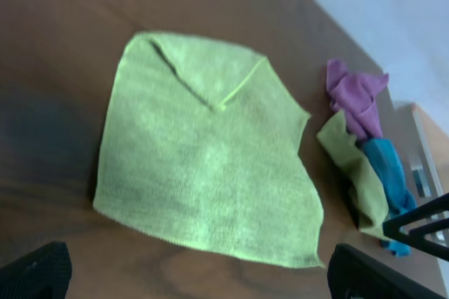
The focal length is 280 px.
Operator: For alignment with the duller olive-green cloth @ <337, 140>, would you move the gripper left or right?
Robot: Right.
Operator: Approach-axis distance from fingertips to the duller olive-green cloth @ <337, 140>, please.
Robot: Approximately 13.8 inches.
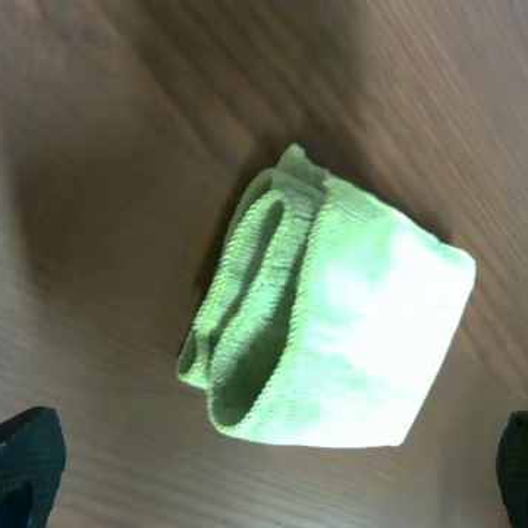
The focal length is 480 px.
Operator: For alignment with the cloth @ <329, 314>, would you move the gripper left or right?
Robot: Right.
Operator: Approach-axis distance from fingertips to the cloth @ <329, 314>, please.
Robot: Approximately 3.7 inches.
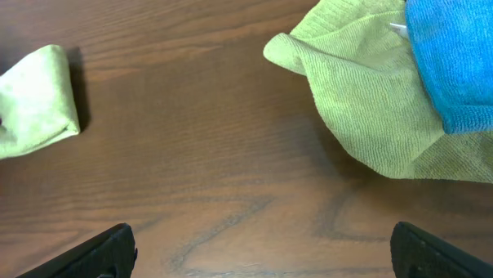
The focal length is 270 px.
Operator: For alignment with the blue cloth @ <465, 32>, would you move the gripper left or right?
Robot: Right.
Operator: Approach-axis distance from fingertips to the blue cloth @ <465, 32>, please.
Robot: Approximately 5.6 inches.
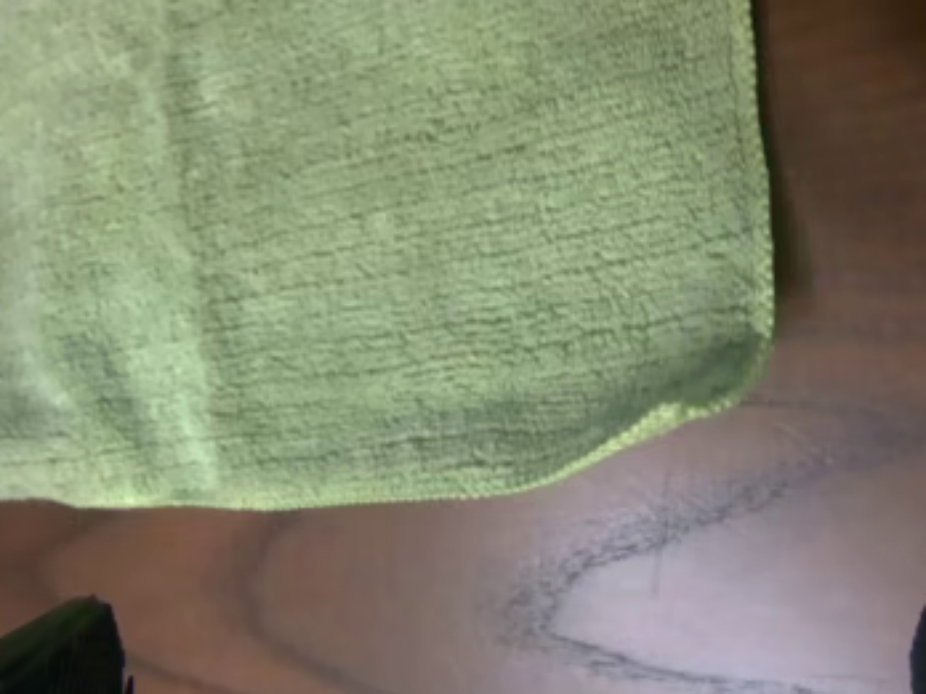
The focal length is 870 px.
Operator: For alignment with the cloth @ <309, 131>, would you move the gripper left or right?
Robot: Left.
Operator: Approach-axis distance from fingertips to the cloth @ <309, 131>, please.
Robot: Approximately 5.8 inches.
